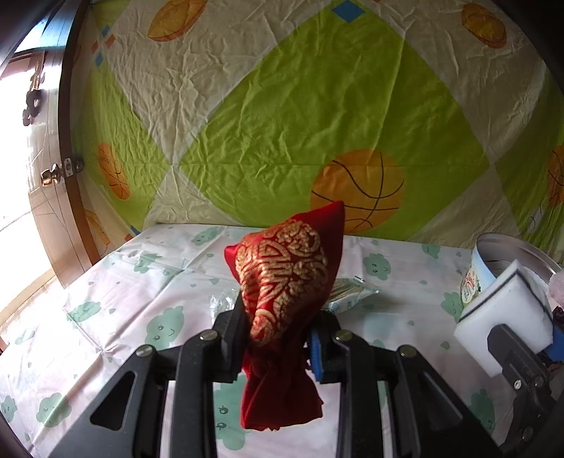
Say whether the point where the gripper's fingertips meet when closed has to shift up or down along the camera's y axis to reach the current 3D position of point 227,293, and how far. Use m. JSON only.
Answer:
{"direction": "down", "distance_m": 0.024}

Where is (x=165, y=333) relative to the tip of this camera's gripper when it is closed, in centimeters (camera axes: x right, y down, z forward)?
(-11.7, 6.4, 6.2)

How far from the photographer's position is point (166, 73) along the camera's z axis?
0.259m

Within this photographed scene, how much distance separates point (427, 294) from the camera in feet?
0.730

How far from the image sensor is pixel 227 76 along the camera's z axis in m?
0.250

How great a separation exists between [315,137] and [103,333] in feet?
1.230

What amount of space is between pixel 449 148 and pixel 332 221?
0.282m

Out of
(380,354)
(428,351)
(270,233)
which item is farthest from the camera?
(428,351)

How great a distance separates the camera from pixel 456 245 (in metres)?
0.310

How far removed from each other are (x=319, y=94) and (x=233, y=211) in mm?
245

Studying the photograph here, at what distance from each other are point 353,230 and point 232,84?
0.308m

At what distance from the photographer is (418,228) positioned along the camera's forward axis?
0.320 metres

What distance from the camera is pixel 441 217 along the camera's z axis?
295 mm

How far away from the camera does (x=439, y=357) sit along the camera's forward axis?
142 millimetres

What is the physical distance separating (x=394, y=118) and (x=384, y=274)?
21.8cm

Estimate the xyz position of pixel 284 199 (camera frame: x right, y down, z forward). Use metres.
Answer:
(0.014, -0.065, 0.338)

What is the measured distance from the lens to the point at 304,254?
0.319ft

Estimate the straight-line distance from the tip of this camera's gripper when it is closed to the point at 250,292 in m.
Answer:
0.038

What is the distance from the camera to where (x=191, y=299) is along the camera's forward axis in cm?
24.2

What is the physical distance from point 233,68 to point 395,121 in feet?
0.800

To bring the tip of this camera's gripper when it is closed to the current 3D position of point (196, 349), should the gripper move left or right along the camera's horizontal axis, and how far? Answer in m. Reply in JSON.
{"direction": "left", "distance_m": 0.029}

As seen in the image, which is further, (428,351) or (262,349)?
(428,351)

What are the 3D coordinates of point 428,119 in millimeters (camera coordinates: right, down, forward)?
(211, -169, 207)

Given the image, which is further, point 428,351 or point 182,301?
point 182,301

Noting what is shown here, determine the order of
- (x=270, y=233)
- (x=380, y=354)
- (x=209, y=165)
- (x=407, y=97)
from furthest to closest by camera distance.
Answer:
(x=209, y=165), (x=407, y=97), (x=270, y=233), (x=380, y=354)

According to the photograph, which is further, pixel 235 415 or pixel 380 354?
pixel 235 415

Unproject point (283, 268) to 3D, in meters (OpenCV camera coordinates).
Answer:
(0.003, 0.012, 0.093)
